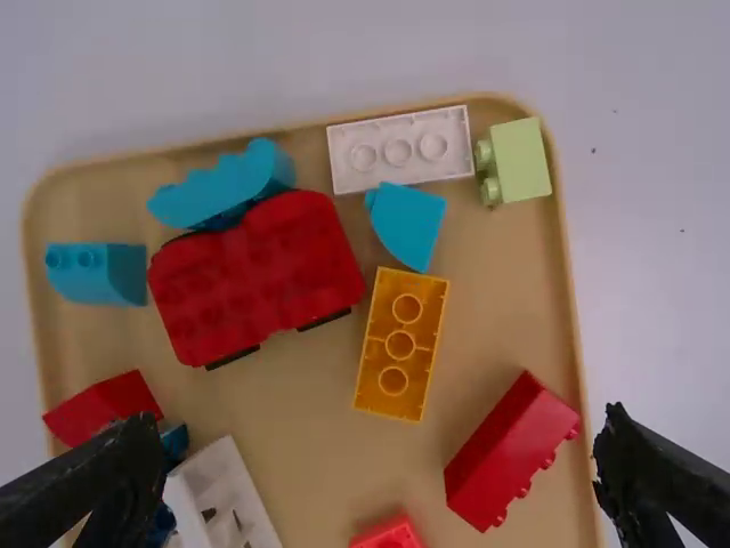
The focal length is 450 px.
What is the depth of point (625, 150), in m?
0.207
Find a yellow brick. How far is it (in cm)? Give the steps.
Pixel: (400, 344)
Edges: (386, 414), (414, 272)
Size in pixels = √((414 − 386)² + (414 − 272)²) = 145 px
Physical size ≈ 6.5 cm
Depth = focal length × physical size ÷ size in pixels = 450 × 6.5 ÷ 145 = 20.2 cm
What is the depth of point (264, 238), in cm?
19.9
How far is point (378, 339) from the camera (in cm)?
19.9
